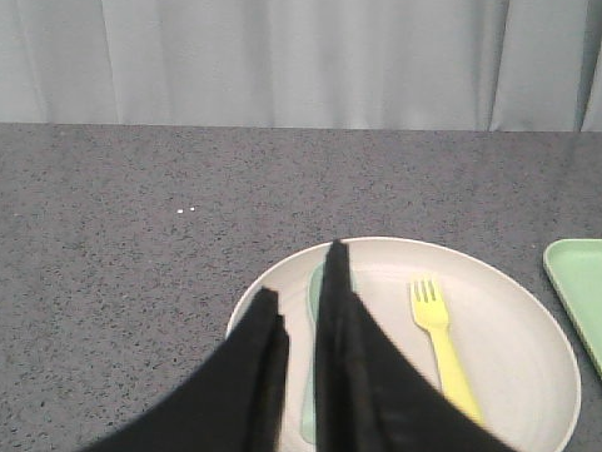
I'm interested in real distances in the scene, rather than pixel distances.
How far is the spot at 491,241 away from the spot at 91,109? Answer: Around 47 cm.
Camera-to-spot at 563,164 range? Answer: The depth is 66 cm.
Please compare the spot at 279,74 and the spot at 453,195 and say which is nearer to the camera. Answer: The spot at 453,195, it seems.
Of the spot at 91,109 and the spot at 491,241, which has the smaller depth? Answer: The nearer one is the spot at 491,241.
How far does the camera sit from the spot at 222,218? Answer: The camera is 57 cm from the spot at 222,218.
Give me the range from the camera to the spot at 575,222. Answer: Around 57 cm.
